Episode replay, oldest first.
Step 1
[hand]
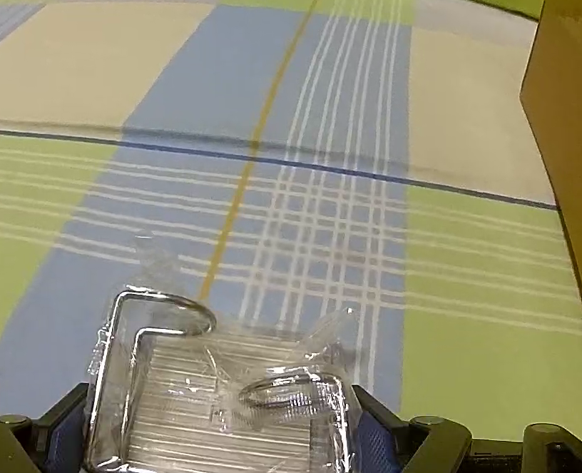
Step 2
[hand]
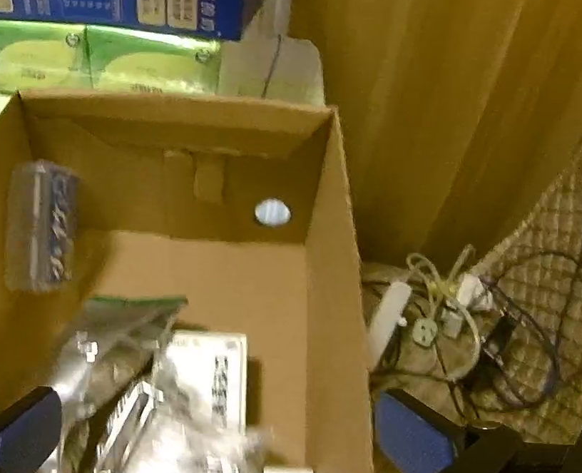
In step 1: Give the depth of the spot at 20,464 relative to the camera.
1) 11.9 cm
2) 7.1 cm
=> 2) 7.1 cm
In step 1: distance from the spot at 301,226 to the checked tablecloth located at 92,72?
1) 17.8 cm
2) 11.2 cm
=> 1) 17.8 cm
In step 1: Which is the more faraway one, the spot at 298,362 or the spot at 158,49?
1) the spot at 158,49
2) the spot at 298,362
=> 1) the spot at 158,49
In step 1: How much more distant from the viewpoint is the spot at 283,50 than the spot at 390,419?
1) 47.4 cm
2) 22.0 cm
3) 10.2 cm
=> 2) 22.0 cm
